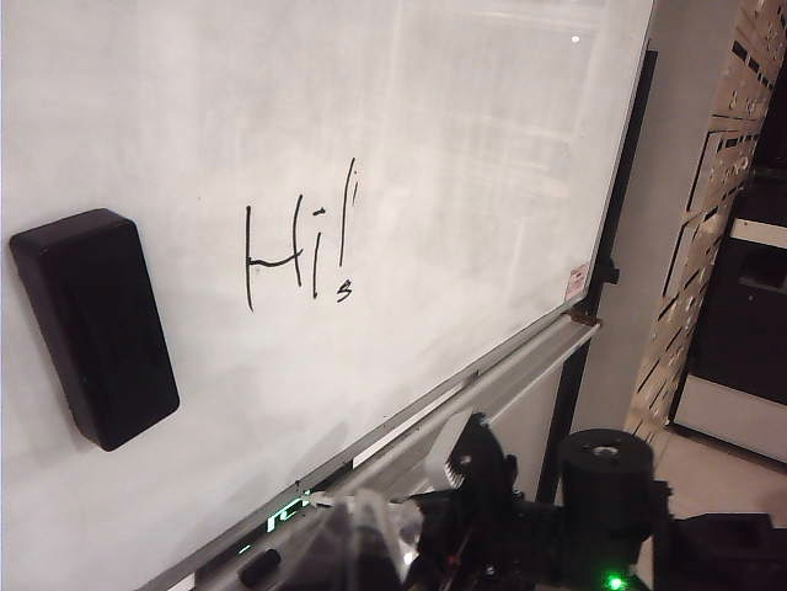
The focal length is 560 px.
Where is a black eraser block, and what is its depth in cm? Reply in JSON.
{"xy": [80, 264], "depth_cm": 26.3}
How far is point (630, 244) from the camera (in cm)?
108.6
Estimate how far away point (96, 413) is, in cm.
29.6
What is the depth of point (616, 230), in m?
1.09
